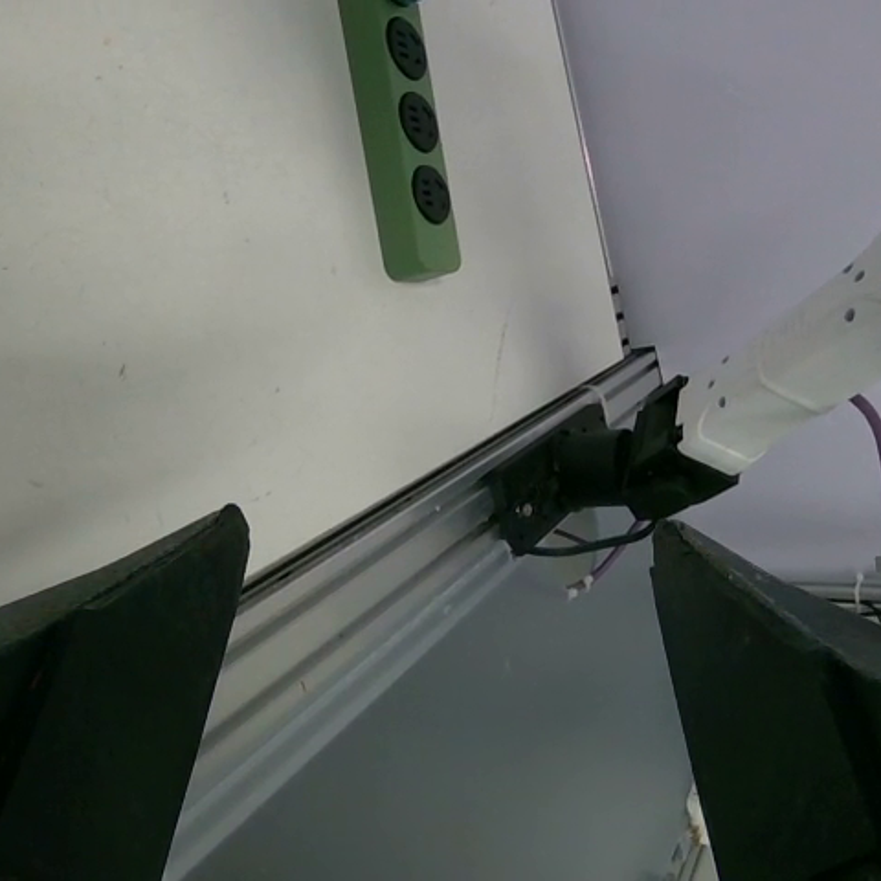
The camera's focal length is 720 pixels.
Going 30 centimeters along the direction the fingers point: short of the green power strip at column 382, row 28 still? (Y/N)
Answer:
Y
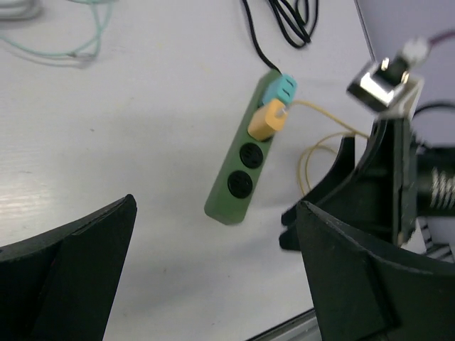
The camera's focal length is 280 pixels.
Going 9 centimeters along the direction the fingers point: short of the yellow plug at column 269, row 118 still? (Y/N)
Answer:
Y
